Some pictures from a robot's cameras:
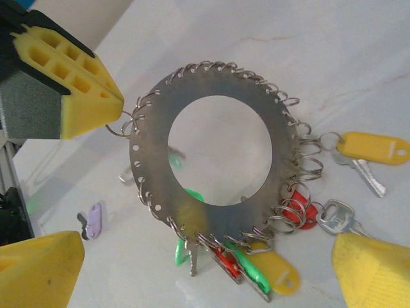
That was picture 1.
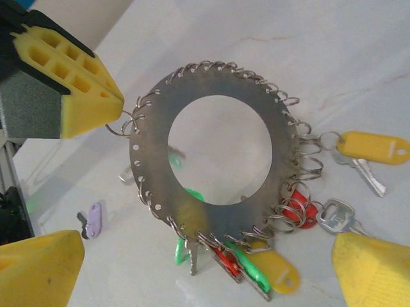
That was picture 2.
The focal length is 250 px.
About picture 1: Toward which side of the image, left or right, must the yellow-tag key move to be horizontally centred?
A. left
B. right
A. left
